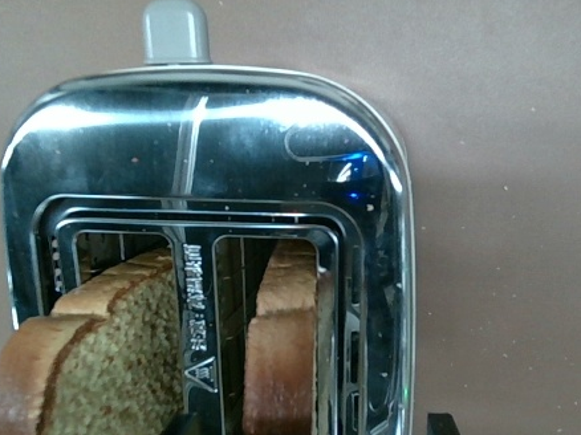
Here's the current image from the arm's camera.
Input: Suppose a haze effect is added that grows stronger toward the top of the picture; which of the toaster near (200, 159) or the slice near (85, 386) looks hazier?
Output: the toaster
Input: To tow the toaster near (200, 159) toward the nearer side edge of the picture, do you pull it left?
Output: yes
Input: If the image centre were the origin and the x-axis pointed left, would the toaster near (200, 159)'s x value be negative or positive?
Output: positive
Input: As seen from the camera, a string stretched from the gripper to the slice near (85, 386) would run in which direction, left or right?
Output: left
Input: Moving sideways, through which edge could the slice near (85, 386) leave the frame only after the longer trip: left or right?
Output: right
